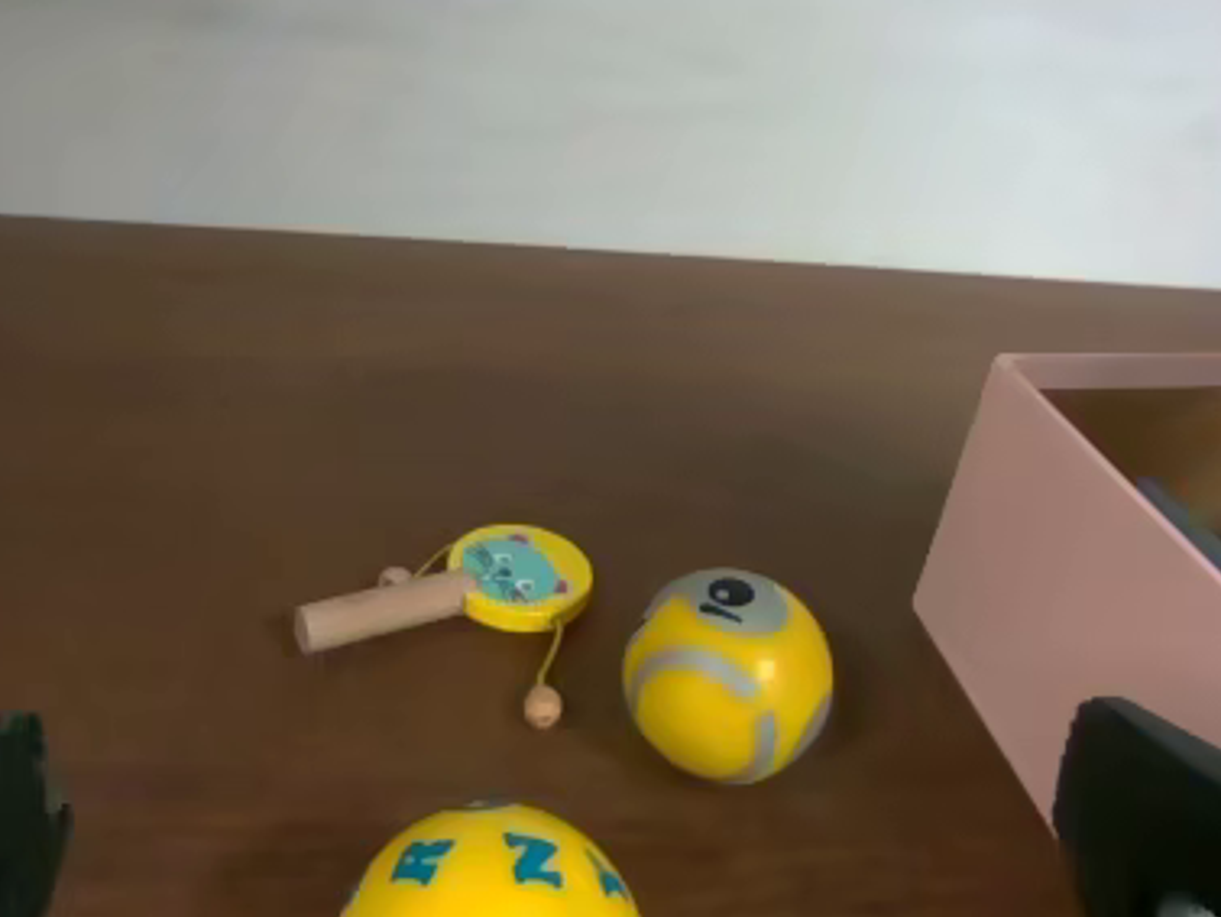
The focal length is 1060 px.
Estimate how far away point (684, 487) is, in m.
0.42
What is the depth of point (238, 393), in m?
0.45
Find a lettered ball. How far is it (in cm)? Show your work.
Position in the image: (730, 662)
Opposite edges: (680, 767), (780, 585)
Size in the image = √((780 - 680)² + (767 - 585)²) = 208 px
Physical size ≈ 5.6 cm
Depth = focal length × physical size / size in the image = 1060 × 5.6 / 208 = 28.5 cm
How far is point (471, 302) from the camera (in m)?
0.55
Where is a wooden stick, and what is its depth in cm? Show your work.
Position in the image: (367, 614)
Opposite edges: (295, 632), (471, 588)
Size in the image = √((471 - 295)² + (632 - 588)²) = 181 px
Physical size ≈ 5.8 cm
Depth = focal length × physical size / size in the image = 1060 × 5.8 / 181 = 34.0 cm
